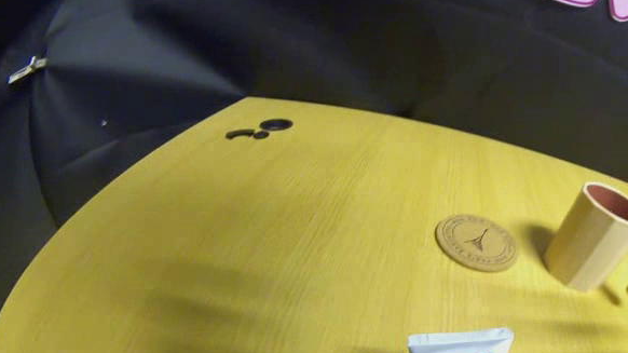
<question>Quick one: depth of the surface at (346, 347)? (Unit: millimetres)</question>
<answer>Around 212 millimetres.</answer>
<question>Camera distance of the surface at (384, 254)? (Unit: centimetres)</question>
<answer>Looks like 29.8 centimetres.</answer>
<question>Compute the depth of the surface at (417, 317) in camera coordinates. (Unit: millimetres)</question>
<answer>Around 232 millimetres.</answer>
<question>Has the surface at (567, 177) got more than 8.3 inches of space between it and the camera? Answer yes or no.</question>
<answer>yes</answer>
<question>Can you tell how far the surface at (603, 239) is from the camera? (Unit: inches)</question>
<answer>Somewhere near 8.4 inches.</answer>
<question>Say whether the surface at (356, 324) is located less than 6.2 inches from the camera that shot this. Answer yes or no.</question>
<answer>no</answer>
